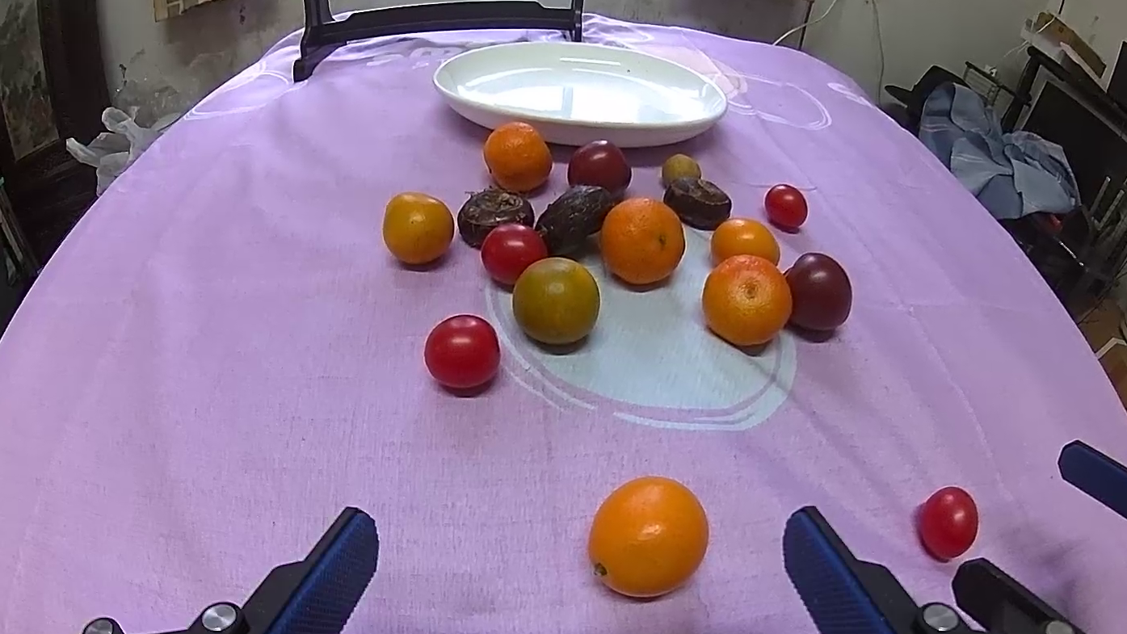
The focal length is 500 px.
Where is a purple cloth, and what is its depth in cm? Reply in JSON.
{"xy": [207, 377], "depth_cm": 18.8}
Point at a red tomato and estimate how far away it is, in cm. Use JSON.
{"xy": [463, 351], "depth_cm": 18.7}
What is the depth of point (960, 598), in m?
0.100
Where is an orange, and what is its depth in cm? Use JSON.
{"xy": [647, 544], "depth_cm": 13.6}
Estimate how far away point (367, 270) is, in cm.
24.1
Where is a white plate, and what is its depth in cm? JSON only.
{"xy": [579, 93], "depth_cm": 41.2}
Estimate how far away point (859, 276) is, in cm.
28.2
